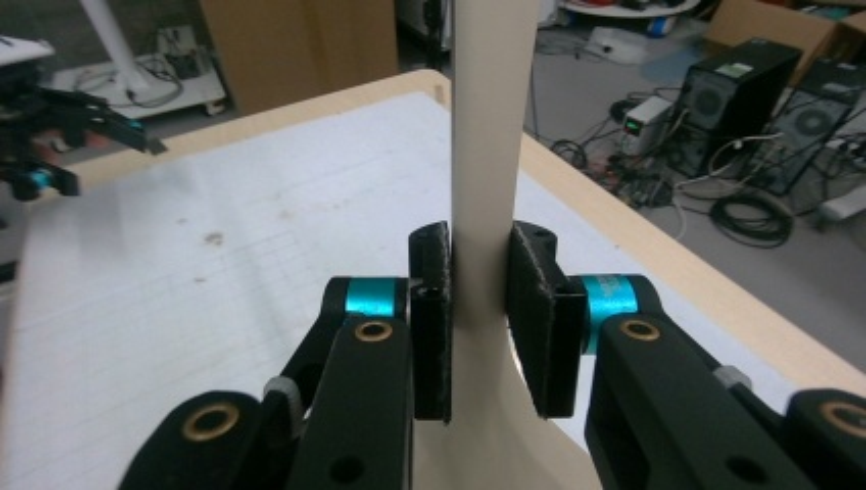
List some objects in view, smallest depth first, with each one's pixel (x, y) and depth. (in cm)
1. black cable: [773, 229]; 135.8 cm
2. white power adapter: [644, 127]; 152.6 cm
3. black cable: [566, 150]; 169.3 cm
4. brown cardboard panel: [272, 54]; 178.3 cm
5. black cable: [617, 111]; 188.3 cm
6. black cable: [160, 74]; 198.5 cm
7. cardboard box: [734, 23]; 206.5 cm
8. black cable: [546, 43]; 242.4 cm

